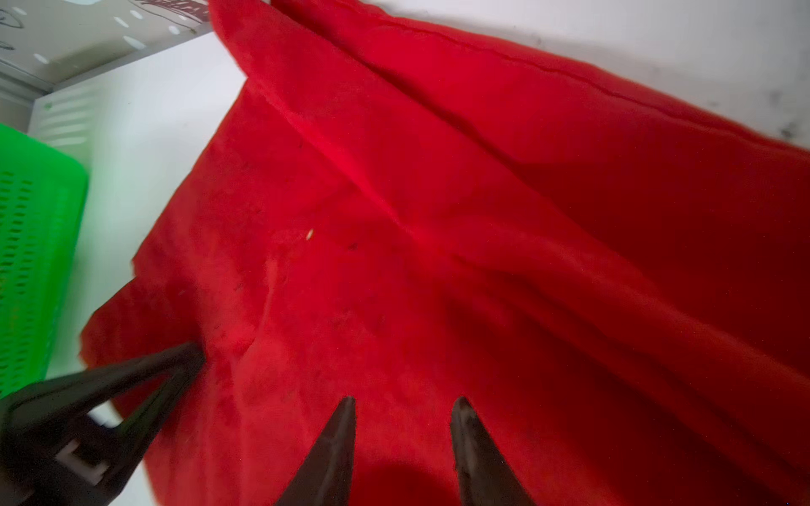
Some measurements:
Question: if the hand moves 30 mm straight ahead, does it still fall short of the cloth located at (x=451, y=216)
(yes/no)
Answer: yes

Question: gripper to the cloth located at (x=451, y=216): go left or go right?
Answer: From the hand's current position, the cloth located at (x=451, y=216) is to the right.

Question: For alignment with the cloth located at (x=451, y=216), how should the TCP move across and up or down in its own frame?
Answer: The in-plane displacement from the gripper axis to the cloth located at (x=451, y=216) amounts to 23 mm right and 42 mm up.

